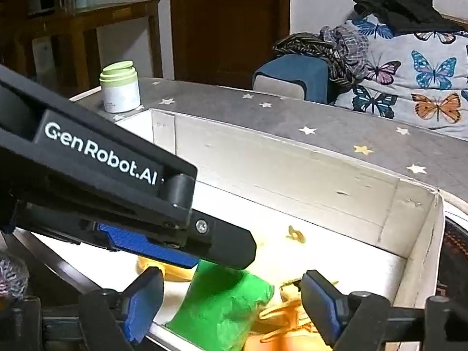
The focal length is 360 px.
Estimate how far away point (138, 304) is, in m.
0.099
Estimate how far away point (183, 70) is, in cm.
246.5
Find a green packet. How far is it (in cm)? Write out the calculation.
Position in the image: (222, 305)
Opposite edges: (188, 289), (253, 325)
Apparent span = sqrt((253 - 188)**2 + (325 - 289)**2) = 74 px
Actual span ~ 3.9 cm
Distance from the camera = focal length * actual span / apparent span = 360 * 3.9 / 74 = 19.0 cm
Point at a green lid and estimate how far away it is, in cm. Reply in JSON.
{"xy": [121, 73], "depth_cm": 52.4}
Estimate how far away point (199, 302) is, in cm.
17.7
